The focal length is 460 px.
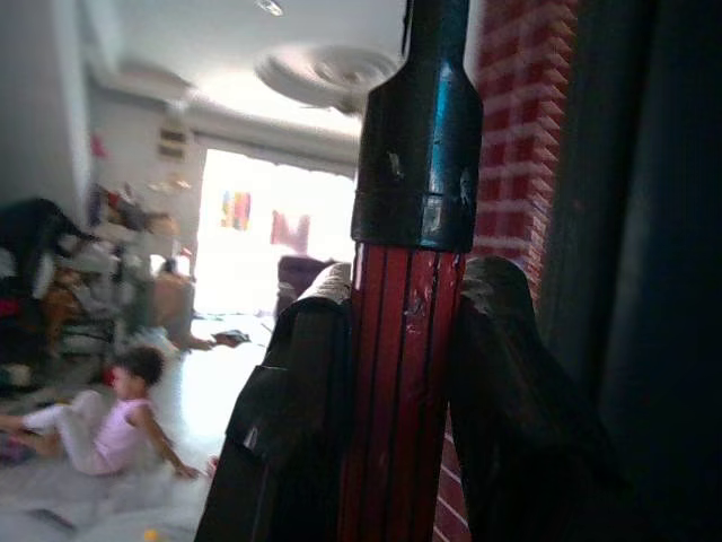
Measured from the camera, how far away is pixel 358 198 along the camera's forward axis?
0.080 metres

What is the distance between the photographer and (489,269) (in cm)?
9.2

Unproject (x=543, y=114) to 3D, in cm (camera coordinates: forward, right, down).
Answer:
(62.8, 24.3, -21.2)

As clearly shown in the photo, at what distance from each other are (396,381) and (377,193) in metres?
0.032

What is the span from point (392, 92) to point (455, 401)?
53mm

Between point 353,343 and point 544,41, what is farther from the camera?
point 544,41

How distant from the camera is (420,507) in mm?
87

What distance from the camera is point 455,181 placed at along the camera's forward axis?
0.078 m

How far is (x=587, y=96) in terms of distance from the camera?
2.013 feet

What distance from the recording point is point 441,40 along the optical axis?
0.255 ft

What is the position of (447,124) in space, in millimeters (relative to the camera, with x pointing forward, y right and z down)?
(76, 13, -24)

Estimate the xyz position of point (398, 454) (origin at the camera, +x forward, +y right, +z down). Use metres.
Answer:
(0.082, 0.006, 0.033)

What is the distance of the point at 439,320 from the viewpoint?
7.8 cm

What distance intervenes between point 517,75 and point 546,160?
0.149 meters

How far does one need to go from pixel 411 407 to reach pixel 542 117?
0.638m

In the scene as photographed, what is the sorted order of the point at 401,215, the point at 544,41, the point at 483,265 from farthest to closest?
the point at 544,41, the point at 483,265, the point at 401,215

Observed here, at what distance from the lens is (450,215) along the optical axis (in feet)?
0.251

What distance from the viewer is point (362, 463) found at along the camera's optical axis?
8.3cm

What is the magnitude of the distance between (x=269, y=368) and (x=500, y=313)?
0.129 ft

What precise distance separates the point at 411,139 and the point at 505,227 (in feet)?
2.006

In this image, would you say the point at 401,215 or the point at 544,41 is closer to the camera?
the point at 401,215

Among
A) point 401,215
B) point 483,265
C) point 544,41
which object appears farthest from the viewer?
point 544,41
